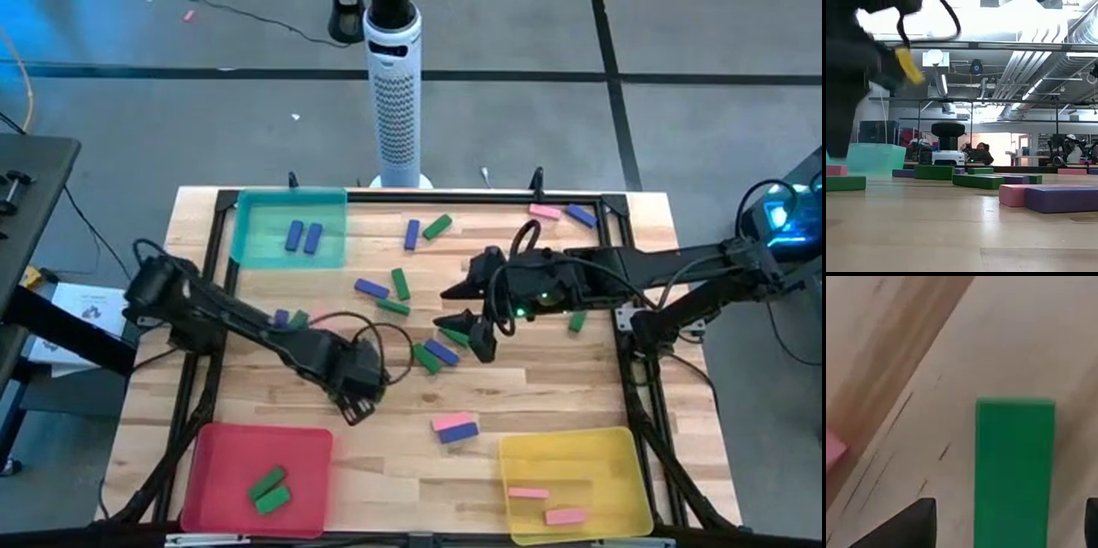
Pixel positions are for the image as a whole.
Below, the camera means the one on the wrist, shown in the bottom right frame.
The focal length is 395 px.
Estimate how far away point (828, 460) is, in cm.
13.0
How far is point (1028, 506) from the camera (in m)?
0.133
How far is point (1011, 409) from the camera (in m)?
0.127
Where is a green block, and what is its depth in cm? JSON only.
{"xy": [1013, 506], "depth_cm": 13.3}
